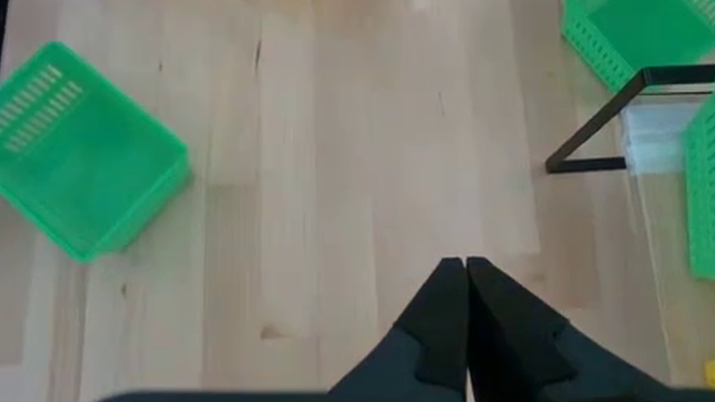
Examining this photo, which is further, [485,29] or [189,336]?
[485,29]

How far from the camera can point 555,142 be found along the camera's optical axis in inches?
17.74

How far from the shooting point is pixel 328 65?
18.79 inches

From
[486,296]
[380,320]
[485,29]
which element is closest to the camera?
[486,296]

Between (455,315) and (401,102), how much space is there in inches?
15.92

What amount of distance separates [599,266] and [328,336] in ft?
0.785

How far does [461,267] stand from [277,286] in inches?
13.80

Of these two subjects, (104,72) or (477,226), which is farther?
(104,72)

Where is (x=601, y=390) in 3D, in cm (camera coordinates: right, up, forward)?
(2.8, -2.1, 5.5)

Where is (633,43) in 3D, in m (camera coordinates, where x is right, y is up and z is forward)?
(0.265, 0.151, 0.464)

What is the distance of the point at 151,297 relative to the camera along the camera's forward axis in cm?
43.8

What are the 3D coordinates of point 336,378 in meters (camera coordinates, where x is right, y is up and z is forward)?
(-0.016, -0.144, 0.416)

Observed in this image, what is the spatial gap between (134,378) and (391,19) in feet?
1.261

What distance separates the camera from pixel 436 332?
2.79 inches

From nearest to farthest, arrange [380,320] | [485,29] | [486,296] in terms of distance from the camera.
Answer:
[486,296] → [380,320] → [485,29]

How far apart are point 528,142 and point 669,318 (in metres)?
0.219

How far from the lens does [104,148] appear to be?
46.5 centimetres

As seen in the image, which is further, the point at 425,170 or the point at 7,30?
the point at 7,30

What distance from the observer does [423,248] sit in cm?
43.5

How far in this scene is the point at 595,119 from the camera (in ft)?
1.110

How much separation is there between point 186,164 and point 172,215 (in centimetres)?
5.5

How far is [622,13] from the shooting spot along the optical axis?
18.57 inches

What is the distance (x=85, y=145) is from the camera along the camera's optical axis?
0.467 m
